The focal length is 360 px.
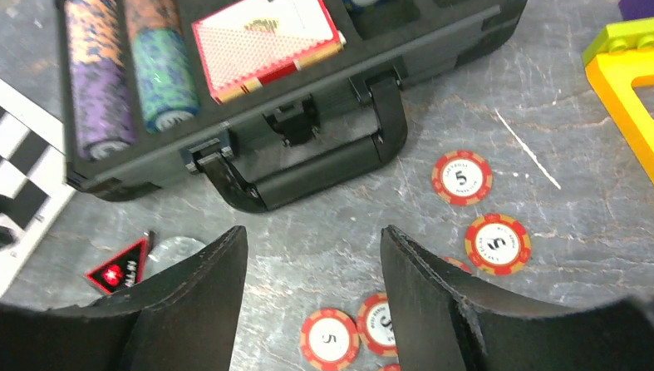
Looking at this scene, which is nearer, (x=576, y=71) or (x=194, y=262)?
(x=194, y=262)

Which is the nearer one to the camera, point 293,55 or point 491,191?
point 293,55

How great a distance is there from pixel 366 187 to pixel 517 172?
0.103 m

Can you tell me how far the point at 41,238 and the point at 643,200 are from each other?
0.457m

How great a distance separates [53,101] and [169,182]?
0.609ft

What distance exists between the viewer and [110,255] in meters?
0.287

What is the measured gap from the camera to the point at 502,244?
0.234 metres

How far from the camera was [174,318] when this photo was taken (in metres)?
0.072

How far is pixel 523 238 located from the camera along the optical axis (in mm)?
233

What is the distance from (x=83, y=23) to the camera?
26.7cm

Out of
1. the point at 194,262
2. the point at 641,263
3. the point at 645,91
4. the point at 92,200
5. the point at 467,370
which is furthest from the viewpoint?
the point at 92,200

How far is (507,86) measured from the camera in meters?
0.266

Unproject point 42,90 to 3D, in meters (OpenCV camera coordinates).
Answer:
(-0.287, -0.096, 0.353)

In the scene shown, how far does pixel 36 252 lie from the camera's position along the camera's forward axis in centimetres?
30.2

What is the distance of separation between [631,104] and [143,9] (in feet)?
1.098

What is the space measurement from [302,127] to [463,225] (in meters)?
0.127

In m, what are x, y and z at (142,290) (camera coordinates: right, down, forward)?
(-0.042, 0.024, 0.080)

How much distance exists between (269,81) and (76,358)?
0.208m

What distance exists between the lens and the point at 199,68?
250mm

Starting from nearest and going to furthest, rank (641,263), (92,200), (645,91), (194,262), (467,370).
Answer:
(467,370) < (194,262) < (641,263) < (645,91) < (92,200)

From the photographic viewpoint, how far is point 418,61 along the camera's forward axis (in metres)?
0.236

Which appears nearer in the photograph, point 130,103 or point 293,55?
point 293,55

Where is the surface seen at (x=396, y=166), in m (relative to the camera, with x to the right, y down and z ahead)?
(0.051, -0.014, 0.264)
